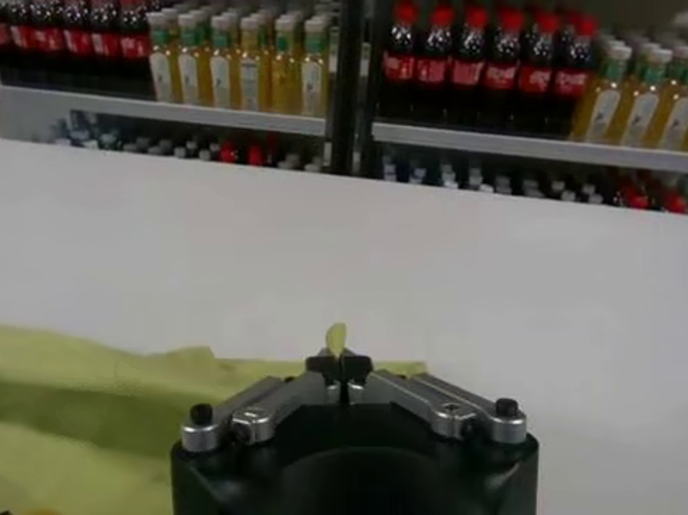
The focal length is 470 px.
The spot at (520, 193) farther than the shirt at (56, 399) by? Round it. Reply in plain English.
The spot at (520, 193) is farther by 90 centimeters.
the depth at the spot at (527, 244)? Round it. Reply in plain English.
Approximately 48 centimeters.
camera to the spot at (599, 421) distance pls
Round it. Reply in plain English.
Approximately 29 centimeters.
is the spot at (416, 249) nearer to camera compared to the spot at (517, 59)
Yes.
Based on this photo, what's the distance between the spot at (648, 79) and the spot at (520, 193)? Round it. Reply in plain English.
Looks like 34 centimeters.
